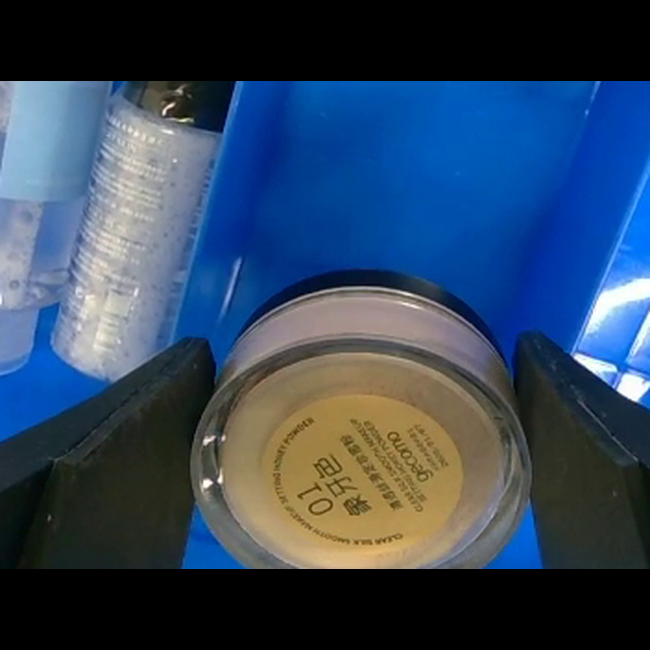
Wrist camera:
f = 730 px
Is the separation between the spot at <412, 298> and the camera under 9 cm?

No.

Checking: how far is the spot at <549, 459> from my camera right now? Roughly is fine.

I'd estimate 8 cm.

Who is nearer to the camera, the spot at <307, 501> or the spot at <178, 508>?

the spot at <178, 508>

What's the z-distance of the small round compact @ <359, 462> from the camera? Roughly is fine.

The camera is 12 cm from the small round compact @ <359, 462>.

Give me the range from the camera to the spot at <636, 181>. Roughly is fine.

14 cm or so.

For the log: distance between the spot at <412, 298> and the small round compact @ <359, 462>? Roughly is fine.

That's roughly 3 cm.

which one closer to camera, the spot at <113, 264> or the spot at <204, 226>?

The spot at <204, 226>, it seems.

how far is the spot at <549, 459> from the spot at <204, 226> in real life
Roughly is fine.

That's roughly 10 cm.

